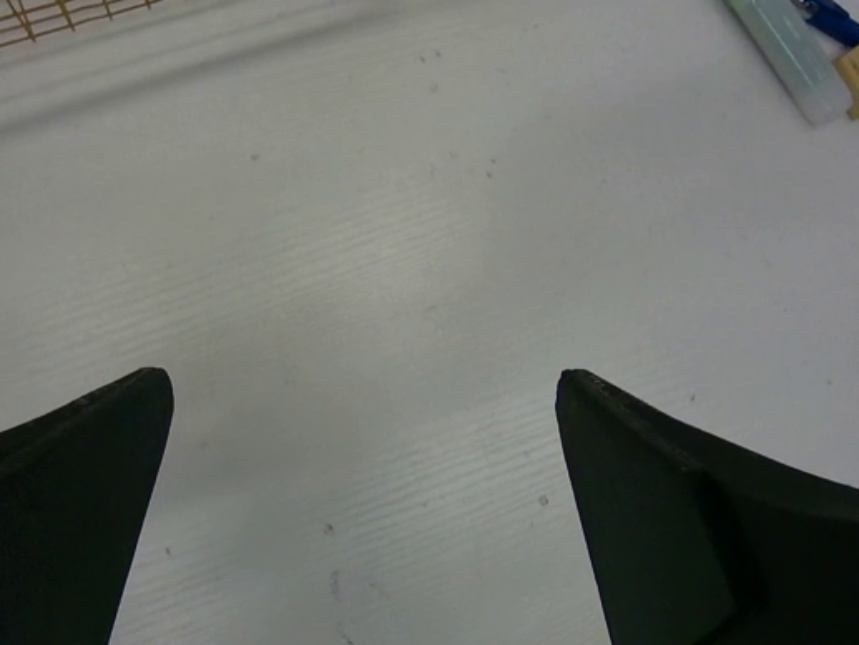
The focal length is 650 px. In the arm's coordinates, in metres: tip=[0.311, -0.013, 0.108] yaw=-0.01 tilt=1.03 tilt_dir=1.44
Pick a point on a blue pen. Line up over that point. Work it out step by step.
Blue pen: at (823, 15)
Where the gripper would land: (316, 393)
Gap right in the image ≈ 0.253 m
Gap up in the image ≈ 0.190 m
Image right, in the arm's axes = (cos(yaw), sin(yaw)) = (cos(-0.01), sin(-0.01)) = (1.000, -0.010)
Image up, in the arm's axes = (-sin(yaw), cos(yaw)) = (0.010, 1.000)
Move = gap right × image right + gap up × image up = 0.253 × (1.000, -0.010) + 0.190 × (0.010, 1.000) = (0.255, 0.187) m
New position = tip + move = (0.311, -0.013) + (0.255, 0.187) = (0.566, 0.174) m
Length of the move = √(0.255² + 0.187²) = 0.316 m
Lined up before the move (within 0.02 m)? 0.316 ≥ 0.02, so no
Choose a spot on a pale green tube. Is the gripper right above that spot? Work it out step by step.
Pale green tube: at (760, 10)
Where the gripper would land: (316, 393)
Gap right in the image ≈ 0.208 m
Gap up in the image ≈ 0.181 m
Image right, in the arm's axes = (cos(yaw), sin(yaw)) = (cos(-0.01), sin(-0.01)) = (1.000, -0.010)
Image up, in the arm's axes = (-sin(yaw), cos(yaw)) = (0.010, 1.000)
Move = gap right × image right + gap up × image up = 0.208 × (1.000, -0.010) + 0.181 × (0.010, 1.000) = (0.210, 0.179) m
New position = tip + move = (0.311, -0.013) + (0.210, 0.179) = (0.521, 0.166) m
Length of the move = √(0.210² + 0.179²) = 0.276 m
Lined up (within 0.02 m)? 0.276 ≥ 0.02, so no
